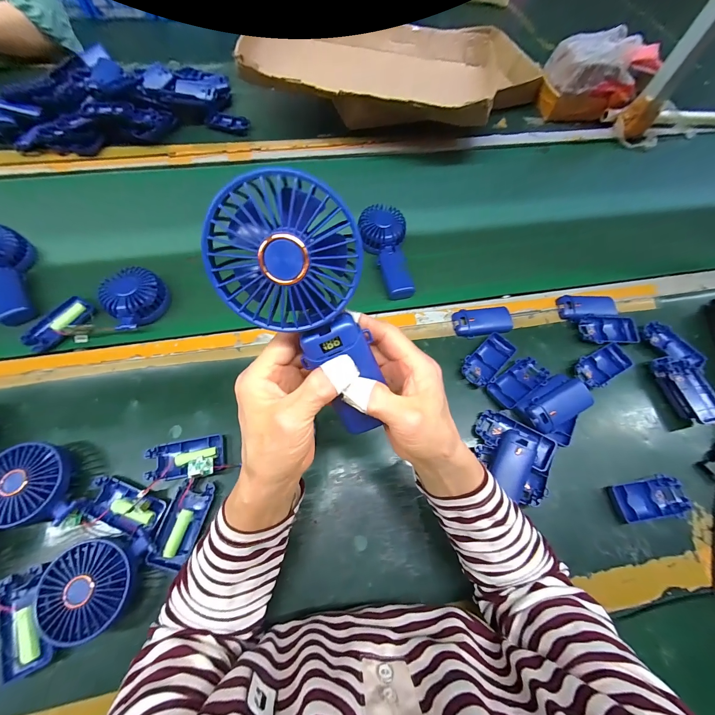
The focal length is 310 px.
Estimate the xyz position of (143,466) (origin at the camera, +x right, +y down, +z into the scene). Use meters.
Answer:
(-0.270, 0.137, 0.390)

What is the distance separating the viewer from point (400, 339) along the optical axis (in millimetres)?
218

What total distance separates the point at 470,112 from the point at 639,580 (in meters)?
0.823

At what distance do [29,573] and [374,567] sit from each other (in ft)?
1.240

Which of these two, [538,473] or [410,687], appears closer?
[410,687]

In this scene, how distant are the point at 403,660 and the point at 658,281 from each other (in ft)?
2.304

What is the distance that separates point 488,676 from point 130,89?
108.1 centimetres

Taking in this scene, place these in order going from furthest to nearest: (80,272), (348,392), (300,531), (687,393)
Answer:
(80,272), (687,393), (300,531), (348,392)

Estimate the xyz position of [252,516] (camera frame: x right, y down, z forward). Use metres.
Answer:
(-0.073, 0.111, 0.215)

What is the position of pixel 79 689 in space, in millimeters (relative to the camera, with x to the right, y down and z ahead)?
(-298, 356, 331)

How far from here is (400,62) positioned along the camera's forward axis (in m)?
0.812

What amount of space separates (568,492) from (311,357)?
1.356 ft

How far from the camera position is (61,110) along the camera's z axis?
2.091 feet

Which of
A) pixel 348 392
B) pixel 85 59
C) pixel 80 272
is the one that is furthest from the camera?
pixel 85 59

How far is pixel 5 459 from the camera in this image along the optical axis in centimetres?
35.1

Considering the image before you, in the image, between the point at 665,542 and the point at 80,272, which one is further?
the point at 80,272

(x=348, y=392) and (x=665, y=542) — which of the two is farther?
(x=665, y=542)

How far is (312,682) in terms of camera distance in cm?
20.2

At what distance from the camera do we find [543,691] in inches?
7.96

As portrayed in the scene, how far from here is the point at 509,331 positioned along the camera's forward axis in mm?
503

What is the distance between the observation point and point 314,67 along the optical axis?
791mm

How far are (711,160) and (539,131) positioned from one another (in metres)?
0.456

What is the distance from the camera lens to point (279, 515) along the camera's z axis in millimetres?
234
